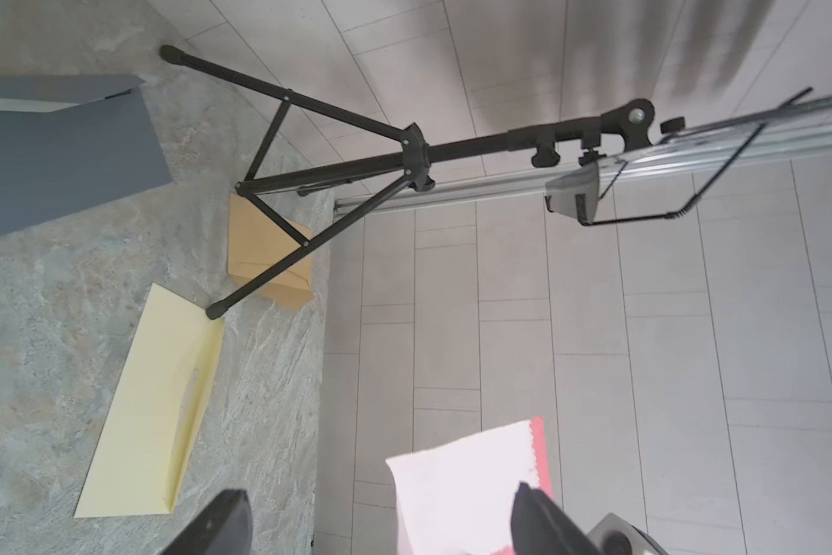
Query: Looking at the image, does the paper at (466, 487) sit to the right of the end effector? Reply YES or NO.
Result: YES
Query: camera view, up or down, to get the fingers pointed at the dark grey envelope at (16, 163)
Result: up
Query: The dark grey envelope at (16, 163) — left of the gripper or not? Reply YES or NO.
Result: YES
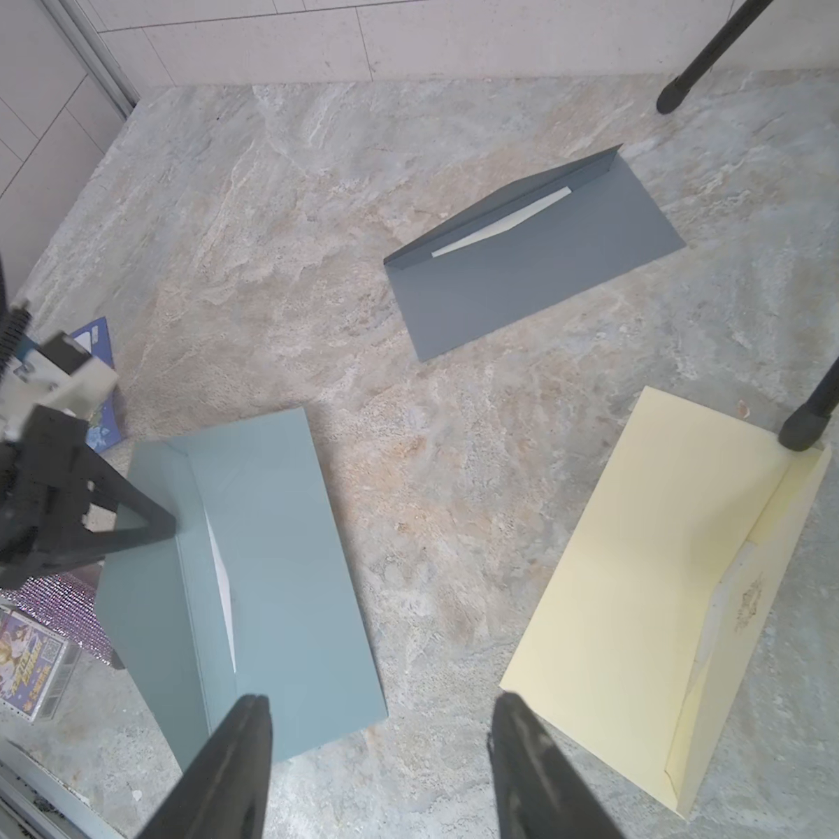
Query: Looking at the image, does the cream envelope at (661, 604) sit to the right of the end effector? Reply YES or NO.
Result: YES
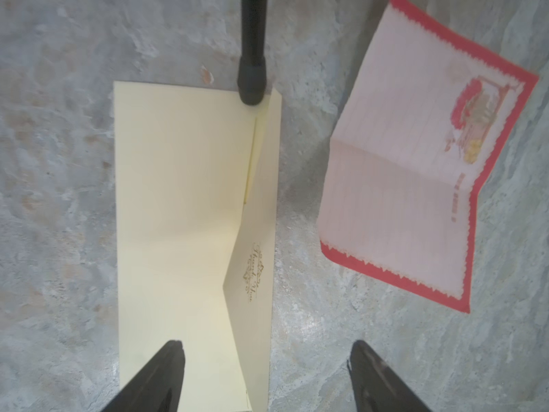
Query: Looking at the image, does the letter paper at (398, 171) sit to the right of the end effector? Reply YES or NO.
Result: YES
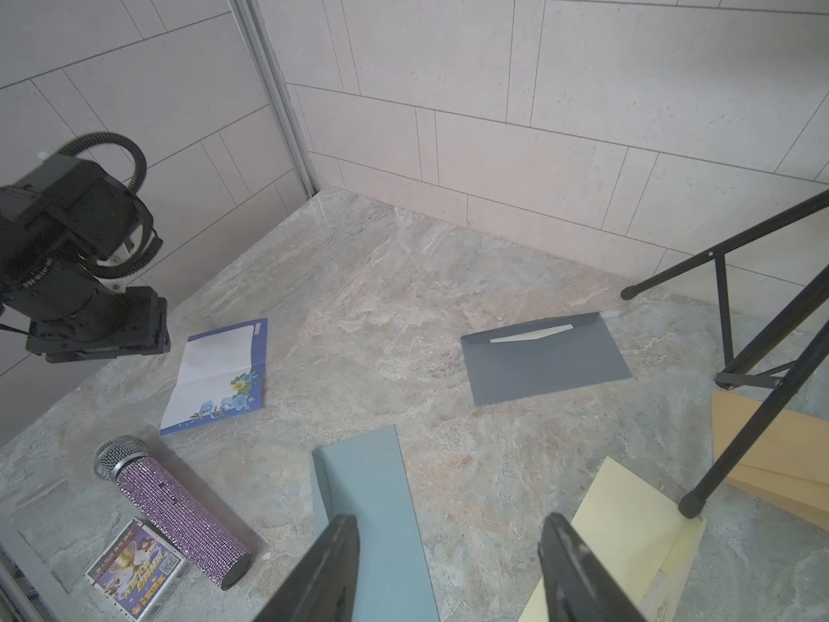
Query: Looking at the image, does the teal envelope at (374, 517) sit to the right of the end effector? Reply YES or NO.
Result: NO
